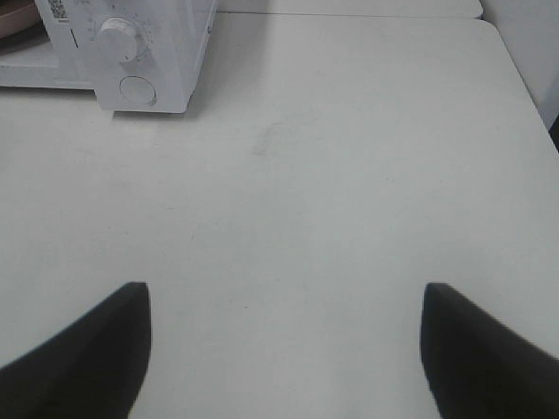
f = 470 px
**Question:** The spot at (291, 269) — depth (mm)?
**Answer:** 410mm.

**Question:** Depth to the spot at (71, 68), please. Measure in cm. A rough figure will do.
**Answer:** 48cm.

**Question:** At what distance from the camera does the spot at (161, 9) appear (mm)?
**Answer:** 424mm.

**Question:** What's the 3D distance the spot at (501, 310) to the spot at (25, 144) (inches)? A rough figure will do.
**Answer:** 19in.

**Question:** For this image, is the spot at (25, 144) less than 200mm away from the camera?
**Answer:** No.

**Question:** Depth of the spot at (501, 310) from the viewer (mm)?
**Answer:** 386mm.

